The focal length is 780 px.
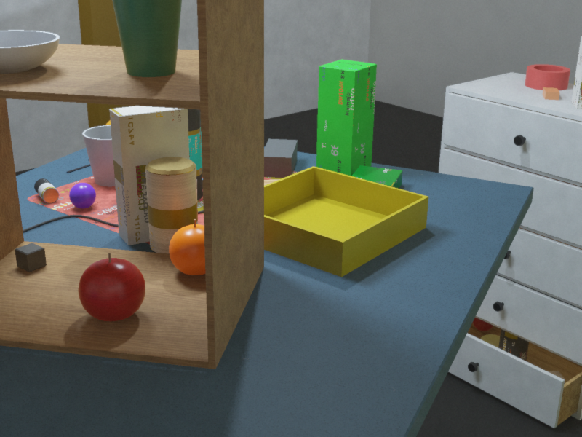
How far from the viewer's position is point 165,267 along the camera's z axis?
1.002m

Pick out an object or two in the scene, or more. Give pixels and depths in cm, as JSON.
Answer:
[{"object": "block", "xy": [30, 257], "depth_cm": 97.9}, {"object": "box", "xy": [345, 116], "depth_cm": 132.5}, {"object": "tray", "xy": [338, 218], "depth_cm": 117.3}, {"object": "ball", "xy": [82, 195], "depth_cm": 118.3}]

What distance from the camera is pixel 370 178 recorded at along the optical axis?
4.186 feet

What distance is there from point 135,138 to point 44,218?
238 mm

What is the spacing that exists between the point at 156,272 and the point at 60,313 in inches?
5.63

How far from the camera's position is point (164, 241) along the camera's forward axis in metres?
1.036

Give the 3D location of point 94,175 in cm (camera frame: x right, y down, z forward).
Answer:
(-32.6, -7.1, 130.1)

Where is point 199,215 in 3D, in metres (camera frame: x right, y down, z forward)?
(-0.139, -0.005, 1.187)

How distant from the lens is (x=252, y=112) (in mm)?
882

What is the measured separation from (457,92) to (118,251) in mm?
1271

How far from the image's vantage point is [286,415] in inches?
28.76

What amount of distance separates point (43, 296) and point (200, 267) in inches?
7.39

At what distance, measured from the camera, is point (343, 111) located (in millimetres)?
1325

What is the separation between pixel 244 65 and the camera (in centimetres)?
82.5

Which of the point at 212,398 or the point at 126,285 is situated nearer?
the point at 212,398

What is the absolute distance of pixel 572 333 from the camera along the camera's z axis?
1.956 meters

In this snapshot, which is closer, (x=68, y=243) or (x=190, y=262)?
(x=190, y=262)

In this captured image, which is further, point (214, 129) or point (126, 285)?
point (126, 285)
